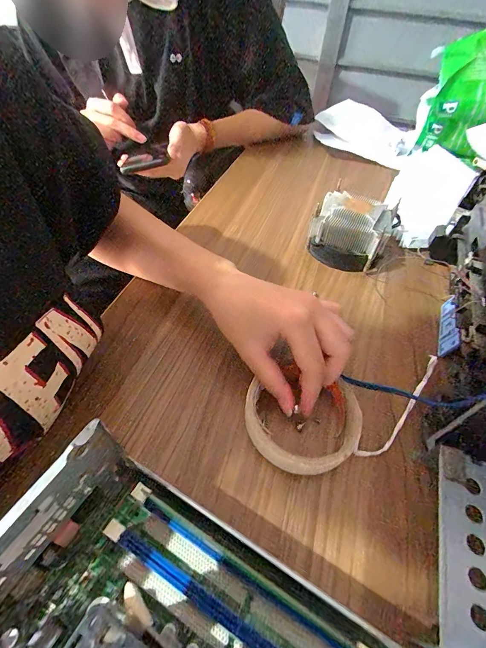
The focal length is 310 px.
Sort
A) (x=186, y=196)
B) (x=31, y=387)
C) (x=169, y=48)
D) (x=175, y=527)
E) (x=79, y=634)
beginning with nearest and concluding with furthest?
(x=79, y=634) → (x=31, y=387) → (x=175, y=527) → (x=169, y=48) → (x=186, y=196)

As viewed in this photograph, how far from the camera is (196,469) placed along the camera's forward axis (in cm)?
22.8

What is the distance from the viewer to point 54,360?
0.594ft

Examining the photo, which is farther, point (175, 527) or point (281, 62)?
point (281, 62)

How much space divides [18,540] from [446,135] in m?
0.683

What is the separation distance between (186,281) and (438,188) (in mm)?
583

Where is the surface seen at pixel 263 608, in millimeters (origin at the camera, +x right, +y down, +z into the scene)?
(11, 158, 175)

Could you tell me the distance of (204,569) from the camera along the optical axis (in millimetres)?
184

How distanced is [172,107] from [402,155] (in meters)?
0.460

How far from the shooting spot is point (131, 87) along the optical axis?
581 mm

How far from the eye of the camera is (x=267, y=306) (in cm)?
22.5

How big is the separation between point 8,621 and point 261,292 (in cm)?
23.2

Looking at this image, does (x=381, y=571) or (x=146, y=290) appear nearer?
(x=381, y=571)

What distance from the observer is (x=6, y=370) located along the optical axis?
0.490 feet

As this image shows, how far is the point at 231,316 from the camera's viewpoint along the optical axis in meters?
0.250

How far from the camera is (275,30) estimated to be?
1.675 feet

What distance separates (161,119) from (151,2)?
16.0 cm

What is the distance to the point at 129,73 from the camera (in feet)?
1.857

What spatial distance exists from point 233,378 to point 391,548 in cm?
16.0

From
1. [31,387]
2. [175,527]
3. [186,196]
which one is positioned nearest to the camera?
[31,387]

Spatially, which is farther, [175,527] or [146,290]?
[146,290]

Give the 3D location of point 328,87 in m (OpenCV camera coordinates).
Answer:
(0.345, -0.960, 1.274)

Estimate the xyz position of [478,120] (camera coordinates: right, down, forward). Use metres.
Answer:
(0.340, -0.294, 0.453)
